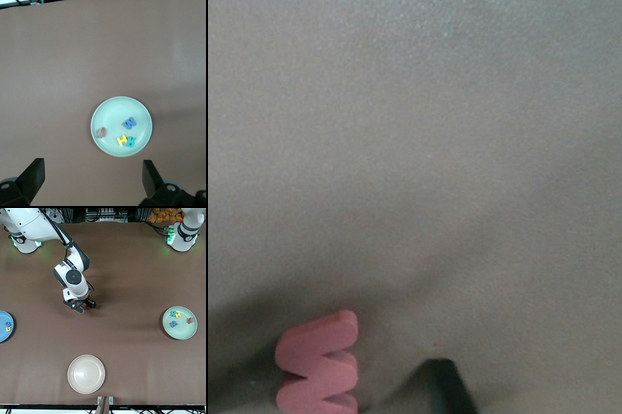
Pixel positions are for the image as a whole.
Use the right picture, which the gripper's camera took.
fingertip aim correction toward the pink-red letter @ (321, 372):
0.4 centimeters right and 1.1 centimeters up
